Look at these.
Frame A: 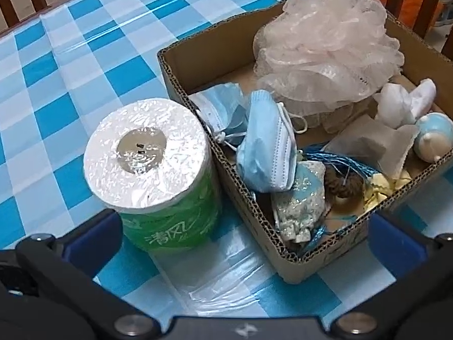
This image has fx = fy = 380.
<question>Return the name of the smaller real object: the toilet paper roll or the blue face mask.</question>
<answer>The blue face mask.</answer>
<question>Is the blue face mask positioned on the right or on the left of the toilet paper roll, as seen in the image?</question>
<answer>Right.</answer>
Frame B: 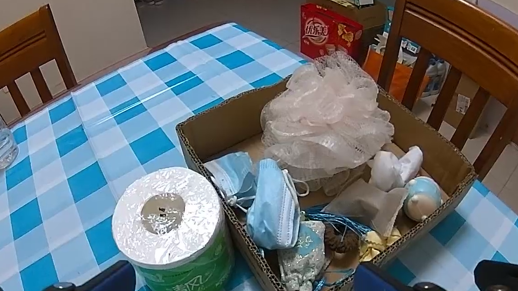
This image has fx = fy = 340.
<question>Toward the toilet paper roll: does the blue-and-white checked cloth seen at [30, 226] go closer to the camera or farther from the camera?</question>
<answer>Closer.</answer>
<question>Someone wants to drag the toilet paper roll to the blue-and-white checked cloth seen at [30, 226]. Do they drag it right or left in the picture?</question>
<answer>Left.</answer>
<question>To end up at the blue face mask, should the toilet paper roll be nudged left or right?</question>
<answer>Right.</answer>
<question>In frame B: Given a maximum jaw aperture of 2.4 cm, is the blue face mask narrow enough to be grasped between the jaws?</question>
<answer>No.</answer>
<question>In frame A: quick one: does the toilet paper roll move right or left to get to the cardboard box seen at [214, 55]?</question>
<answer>Right.</answer>
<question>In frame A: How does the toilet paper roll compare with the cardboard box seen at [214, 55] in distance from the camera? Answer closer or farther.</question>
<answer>Closer.</answer>
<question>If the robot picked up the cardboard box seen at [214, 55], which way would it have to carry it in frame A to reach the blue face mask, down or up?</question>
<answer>Down.</answer>
